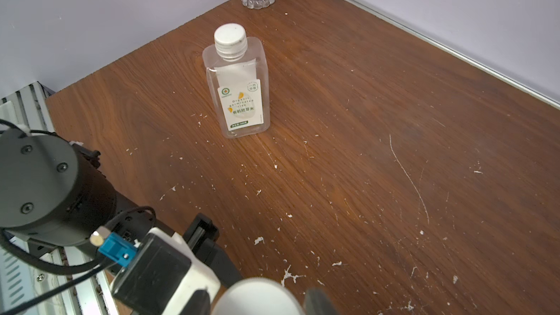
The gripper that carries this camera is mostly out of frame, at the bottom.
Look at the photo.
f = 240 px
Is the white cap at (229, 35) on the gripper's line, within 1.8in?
nope

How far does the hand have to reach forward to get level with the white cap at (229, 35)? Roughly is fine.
~0.27m

